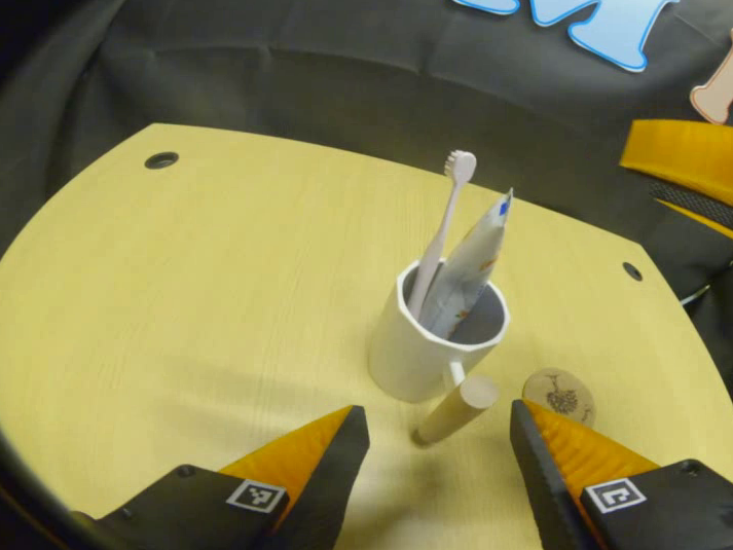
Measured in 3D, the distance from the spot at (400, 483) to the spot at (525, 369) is 18.0 cm.
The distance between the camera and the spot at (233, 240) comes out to 35.4 cm.
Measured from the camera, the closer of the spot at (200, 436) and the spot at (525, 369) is the spot at (200, 436).
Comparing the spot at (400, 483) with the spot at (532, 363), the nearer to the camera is the spot at (400, 483).
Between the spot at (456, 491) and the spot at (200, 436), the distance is 20.6 cm.
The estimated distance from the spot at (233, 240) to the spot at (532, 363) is 35.9 cm.
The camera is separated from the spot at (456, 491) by 20.3 cm.
